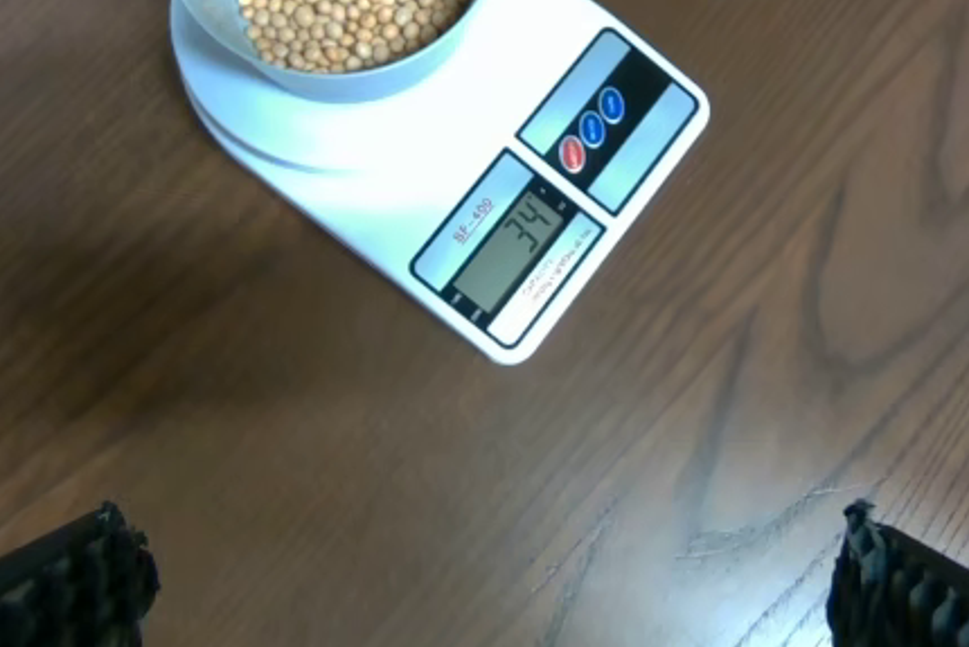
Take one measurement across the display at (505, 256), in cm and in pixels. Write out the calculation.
Actual size: about 5.1 cm
Opposite edges: (471, 299), (546, 206)
Size in the image = sqrt((546 - 471)^2 + (299 - 206)^2) = 119 px
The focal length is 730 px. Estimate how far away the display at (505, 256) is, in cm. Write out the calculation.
Distance from the camera = focal length * actual size / size in the image = 730 * 5.1 / 119 = 31.3 cm
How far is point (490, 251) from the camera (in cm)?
30.5
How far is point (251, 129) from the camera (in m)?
0.285
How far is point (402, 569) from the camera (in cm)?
29.8
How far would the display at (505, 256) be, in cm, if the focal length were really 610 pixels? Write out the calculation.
Distance from the camera = focal length * actual size / size in the image = 610 * 5.1 / 119 = 26.1 cm
